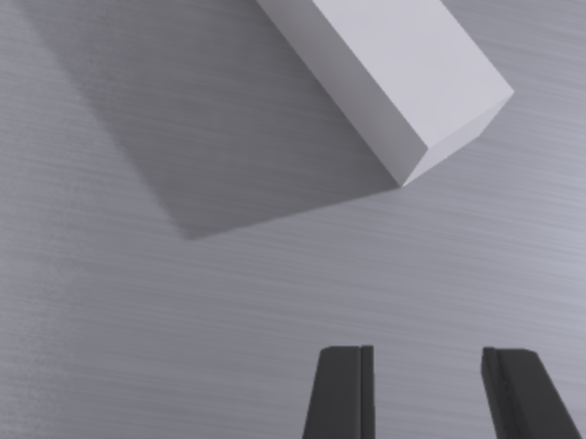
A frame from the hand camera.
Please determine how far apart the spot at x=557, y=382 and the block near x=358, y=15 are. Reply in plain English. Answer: Taking depth into account, the spot at x=557, y=382 and the block near x=358, y=15 are 11.7 cm apart.
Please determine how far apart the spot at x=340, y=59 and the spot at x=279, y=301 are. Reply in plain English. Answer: Taking depth into account, the spot at x=340, y=59 and the spot at x=279, y=301 are 6.9 cm apart.
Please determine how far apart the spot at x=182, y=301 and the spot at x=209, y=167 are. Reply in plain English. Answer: Taking depth into account, the spot at x=182, y=301 and the spot at x=209, y=167 are 4.0 cm apart.
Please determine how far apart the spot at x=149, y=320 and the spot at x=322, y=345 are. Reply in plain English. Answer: Taking depth into account, the spot at x=149, y=320 and the spot at x=322, y=345 are 4.6 cm apart.
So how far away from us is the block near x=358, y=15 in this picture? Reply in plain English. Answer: The estimated depth of the block near x=358, y=15 from the camera is 20.5 cm.
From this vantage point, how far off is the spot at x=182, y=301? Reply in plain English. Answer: The camera sees the spot at x=182, y=301 at a depth of 20.2 cm.
